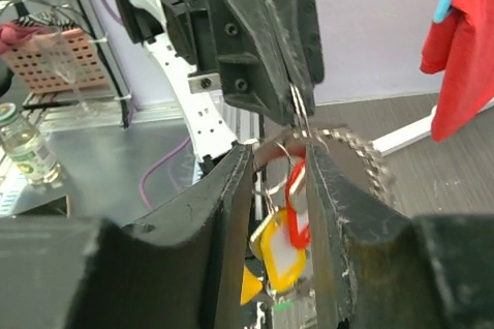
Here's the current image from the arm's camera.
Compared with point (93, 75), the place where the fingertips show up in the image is lower.
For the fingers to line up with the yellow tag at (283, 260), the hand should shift 2 millimeters right.
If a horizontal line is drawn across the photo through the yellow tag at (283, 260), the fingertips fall above it.
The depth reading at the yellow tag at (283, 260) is 155 millimeters.
